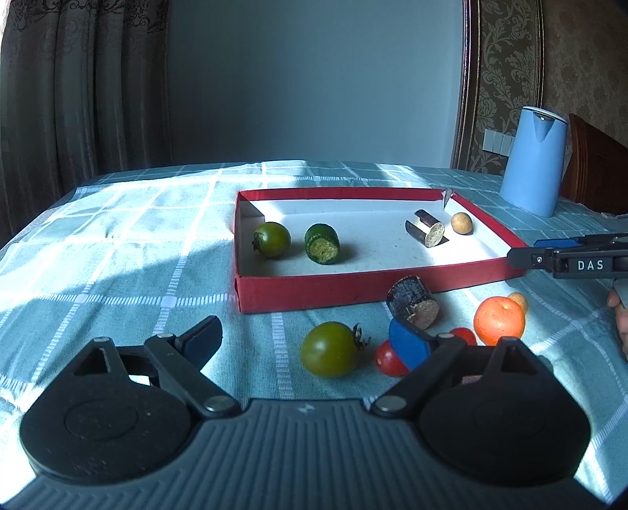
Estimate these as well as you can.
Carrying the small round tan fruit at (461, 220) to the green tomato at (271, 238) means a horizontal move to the left in the frame.
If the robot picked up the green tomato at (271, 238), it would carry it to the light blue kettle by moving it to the right in the frame.
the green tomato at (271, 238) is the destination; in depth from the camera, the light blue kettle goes closer
